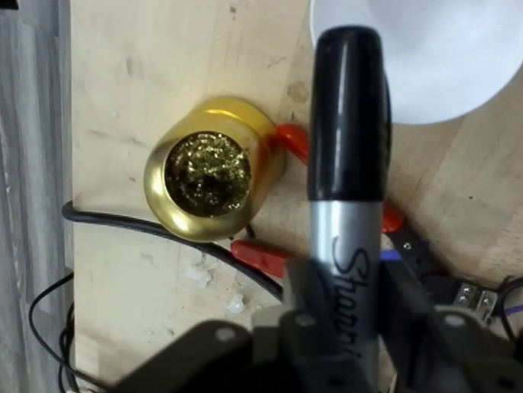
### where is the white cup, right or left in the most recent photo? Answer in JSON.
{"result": "right"}

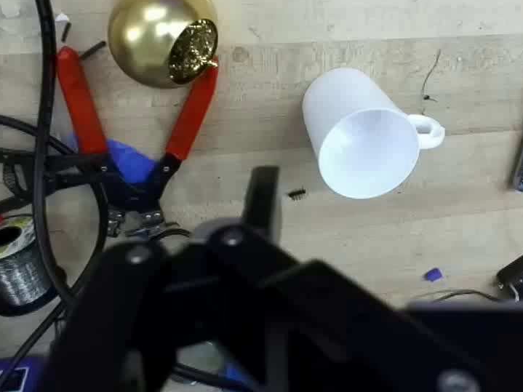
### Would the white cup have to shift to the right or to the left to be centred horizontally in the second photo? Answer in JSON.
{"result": "left"}

